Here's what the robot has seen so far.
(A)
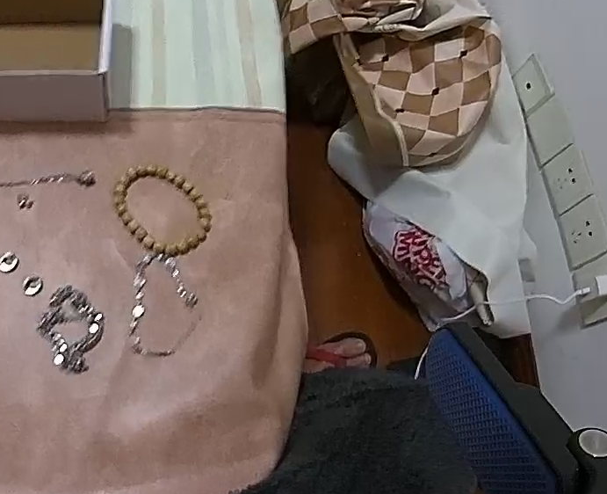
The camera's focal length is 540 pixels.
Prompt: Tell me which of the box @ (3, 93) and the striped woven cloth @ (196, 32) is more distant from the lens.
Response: the striped woven cloth

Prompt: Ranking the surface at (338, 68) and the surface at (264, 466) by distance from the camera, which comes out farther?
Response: the surface at (338, 68)

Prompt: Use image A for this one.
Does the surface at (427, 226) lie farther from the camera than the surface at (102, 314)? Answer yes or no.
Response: yes

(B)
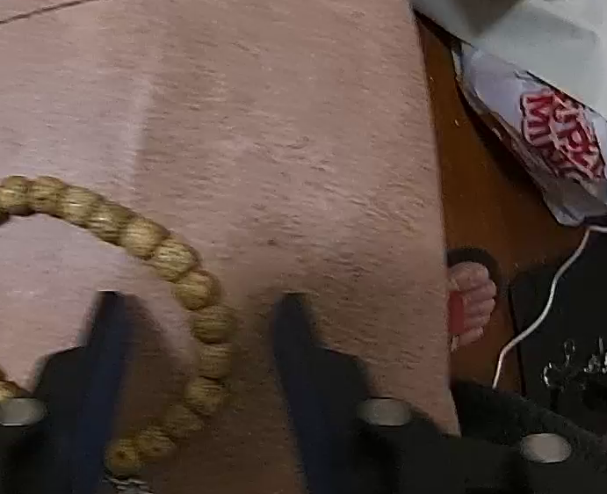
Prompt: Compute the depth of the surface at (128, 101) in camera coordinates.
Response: 127 mm

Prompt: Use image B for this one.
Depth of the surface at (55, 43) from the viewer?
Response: 123 mm

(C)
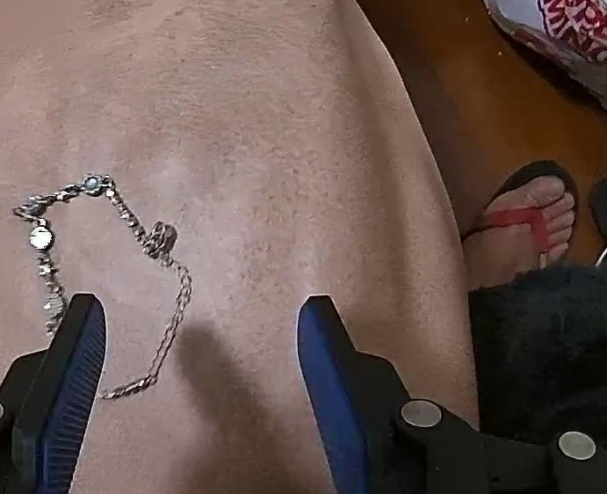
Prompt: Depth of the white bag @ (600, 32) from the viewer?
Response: 425 mm

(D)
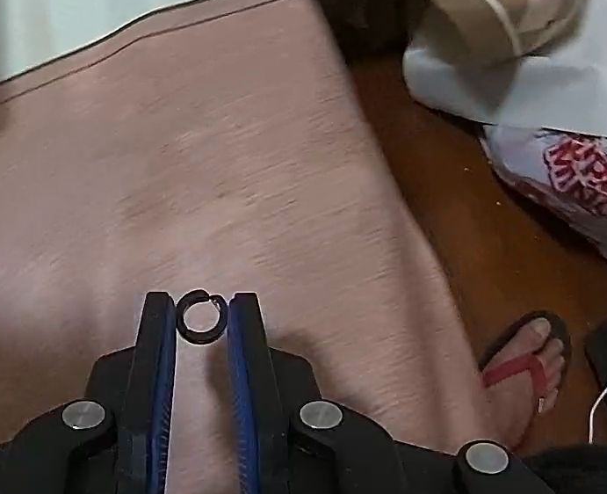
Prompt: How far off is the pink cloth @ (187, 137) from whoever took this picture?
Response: 175 mm

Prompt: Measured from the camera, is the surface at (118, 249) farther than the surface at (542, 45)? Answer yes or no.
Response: no

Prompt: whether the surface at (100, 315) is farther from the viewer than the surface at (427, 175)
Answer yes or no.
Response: no

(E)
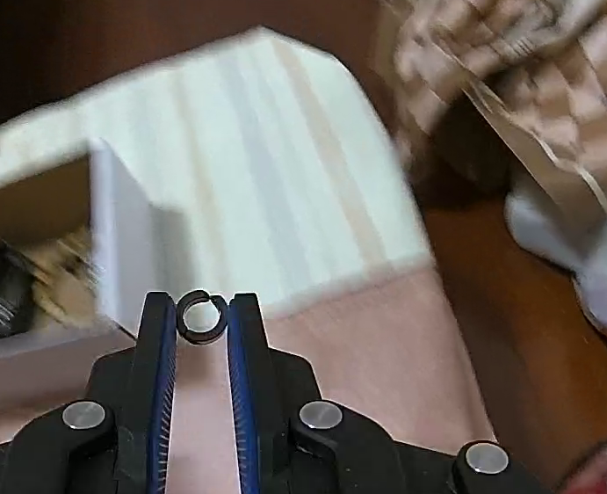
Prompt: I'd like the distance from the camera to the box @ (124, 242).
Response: 269 mm

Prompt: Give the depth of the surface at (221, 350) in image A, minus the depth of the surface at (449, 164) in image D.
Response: -261 mm

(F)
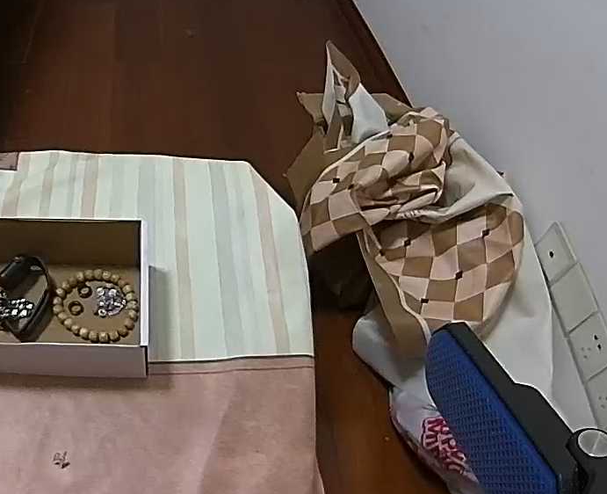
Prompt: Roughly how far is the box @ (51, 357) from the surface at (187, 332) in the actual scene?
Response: 128 mm

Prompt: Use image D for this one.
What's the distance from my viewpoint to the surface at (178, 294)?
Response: 157 mm

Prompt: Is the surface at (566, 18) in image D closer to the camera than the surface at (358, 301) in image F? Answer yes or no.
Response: yes

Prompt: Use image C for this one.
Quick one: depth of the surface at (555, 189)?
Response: 534 mm

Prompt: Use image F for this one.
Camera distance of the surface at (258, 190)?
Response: 568 mm

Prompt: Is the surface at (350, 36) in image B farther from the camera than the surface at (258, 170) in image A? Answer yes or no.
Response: no

